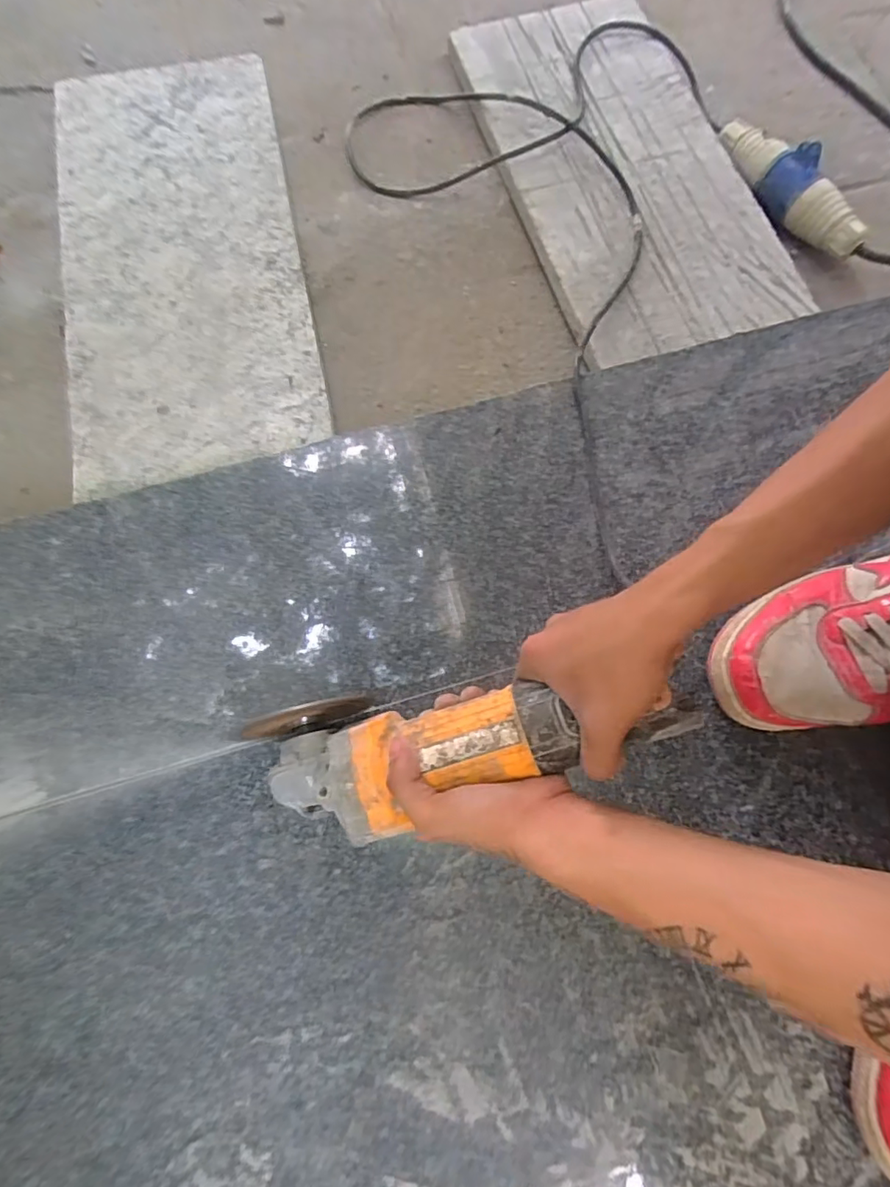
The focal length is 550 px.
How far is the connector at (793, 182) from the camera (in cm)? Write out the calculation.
Edge pixels: (749, 125), (839, 260)
Physical span ≈ 17.1 cm
Span in the image = √((839 − 749)² + (260 − 125)²) = 162 px
Depth = focal length × physical span / span in the image = 550 × 17.1 / 162 = 58.1 cm
